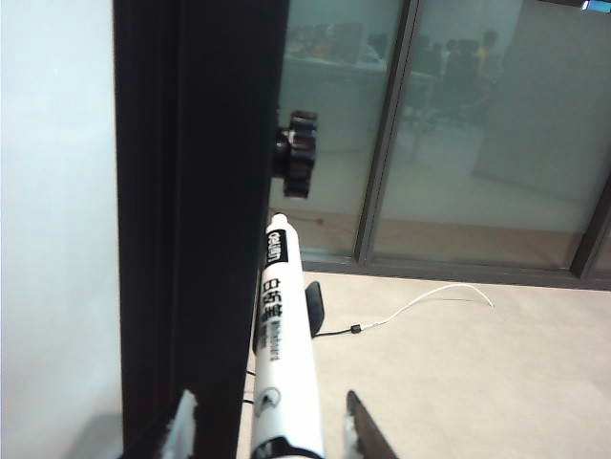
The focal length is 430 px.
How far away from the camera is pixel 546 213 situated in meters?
1.887

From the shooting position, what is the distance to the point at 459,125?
5.522 ft

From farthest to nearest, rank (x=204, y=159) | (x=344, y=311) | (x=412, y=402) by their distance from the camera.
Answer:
(x=344, y=311) → (x=412, y=402) → (x=204, y=159)

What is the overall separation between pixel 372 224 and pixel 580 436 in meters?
0.983

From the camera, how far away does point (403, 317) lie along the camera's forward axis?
1.699m

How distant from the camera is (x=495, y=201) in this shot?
1839 millimetres

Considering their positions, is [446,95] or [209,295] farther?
[446,95]

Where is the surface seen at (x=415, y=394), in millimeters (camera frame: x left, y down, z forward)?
(-323, 511, 1342)

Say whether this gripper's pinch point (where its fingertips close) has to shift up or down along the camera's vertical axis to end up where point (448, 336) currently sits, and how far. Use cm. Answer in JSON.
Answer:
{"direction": "down", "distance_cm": 36.8}

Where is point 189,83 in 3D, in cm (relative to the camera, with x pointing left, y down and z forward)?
(2.3, -2.8, 8.4)

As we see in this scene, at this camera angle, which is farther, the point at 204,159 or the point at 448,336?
the point at 448,336

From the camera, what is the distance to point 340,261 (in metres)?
1.880

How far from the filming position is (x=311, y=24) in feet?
4.858

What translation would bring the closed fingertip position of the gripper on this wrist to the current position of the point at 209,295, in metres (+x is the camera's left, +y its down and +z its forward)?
(0.015, -0.021, 0.006)

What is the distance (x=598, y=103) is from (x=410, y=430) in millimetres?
1420

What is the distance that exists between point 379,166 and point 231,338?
1.645 metres

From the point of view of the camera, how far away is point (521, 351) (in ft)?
5.327

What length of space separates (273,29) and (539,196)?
2.021 metres

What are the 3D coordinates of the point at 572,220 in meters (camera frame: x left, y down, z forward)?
(-1.146, -0.034, 1.913)

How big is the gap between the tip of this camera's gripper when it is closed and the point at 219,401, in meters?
0.026

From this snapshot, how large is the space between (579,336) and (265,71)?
2062 millimetres

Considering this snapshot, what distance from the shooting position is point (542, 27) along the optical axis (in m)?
1.550

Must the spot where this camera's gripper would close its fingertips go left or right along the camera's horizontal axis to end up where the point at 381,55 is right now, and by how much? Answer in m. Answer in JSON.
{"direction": "right", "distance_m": 0.259}

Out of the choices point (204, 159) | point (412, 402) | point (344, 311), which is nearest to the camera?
point (204, 159)

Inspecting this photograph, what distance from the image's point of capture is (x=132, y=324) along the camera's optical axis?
117mm
